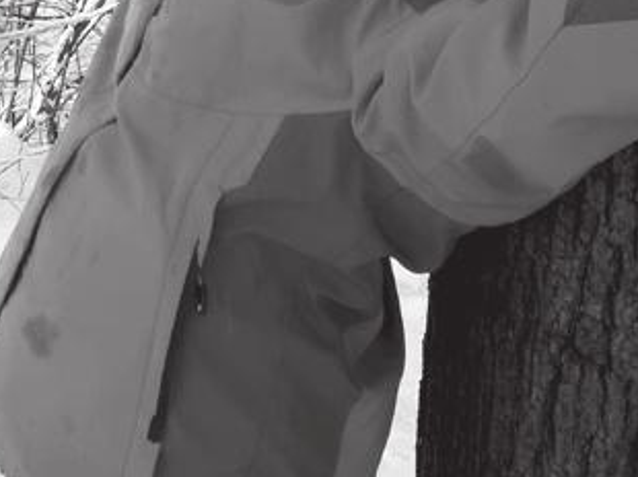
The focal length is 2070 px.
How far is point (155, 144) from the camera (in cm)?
178.6
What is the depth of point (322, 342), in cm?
179.8
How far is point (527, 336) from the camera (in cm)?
177.6
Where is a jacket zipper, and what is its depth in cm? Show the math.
Position in the image: (167, 367)
Edge pixels: (151, 441), (198, 247)
Size in the image = sqrt((198 - 151)^2 + (441 - 247)^2) = 200 px
True size: about 16.9 cm
Distance = focal length * true size / size in the image = 2070 * 16.9 / 200 = 174.9 cm
